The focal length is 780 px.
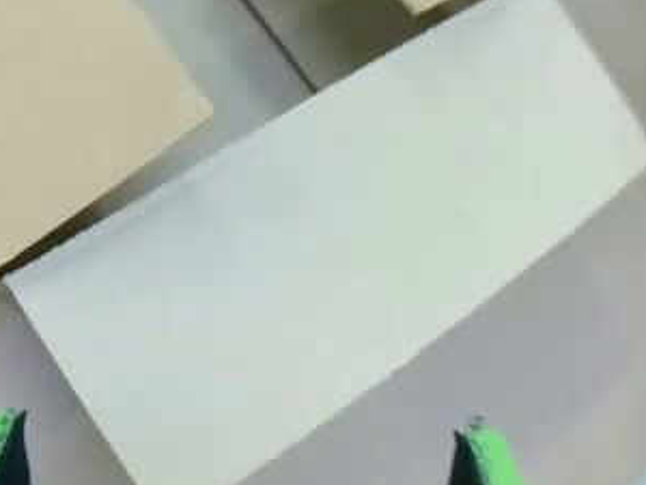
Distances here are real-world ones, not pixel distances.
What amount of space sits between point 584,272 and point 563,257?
2.0 cm

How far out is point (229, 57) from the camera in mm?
469

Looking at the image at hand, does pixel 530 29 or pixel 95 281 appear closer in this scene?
pixel 95 281

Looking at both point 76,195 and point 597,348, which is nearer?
point 76,195

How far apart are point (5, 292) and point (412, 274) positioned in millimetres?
209

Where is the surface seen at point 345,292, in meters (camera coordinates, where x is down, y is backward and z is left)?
(0.022, -0.351, -0.010)

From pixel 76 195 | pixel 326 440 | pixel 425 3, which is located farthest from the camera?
pixel 326 440

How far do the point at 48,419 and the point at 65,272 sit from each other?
0.117m

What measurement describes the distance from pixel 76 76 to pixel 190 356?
0.423 feet

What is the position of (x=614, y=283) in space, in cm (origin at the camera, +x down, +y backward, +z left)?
(2.7, -51.7, -20.3)

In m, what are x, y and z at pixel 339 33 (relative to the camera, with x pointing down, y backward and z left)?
(-0.134, -0.494, -0.013)

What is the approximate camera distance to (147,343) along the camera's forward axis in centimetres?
32.4

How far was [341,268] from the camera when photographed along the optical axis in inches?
13.91

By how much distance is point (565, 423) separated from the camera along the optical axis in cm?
48.5

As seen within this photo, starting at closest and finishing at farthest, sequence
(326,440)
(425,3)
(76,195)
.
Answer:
(76,195) → (425,3) → (326,440)

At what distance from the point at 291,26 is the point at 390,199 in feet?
0.565

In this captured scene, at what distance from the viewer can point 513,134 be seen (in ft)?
1.305

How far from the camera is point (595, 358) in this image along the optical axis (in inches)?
19.72

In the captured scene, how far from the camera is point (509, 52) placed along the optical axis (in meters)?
0.410

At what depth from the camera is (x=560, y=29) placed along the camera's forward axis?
428 millimetres

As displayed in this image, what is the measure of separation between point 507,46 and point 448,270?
13.3 cm

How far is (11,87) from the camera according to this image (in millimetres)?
310
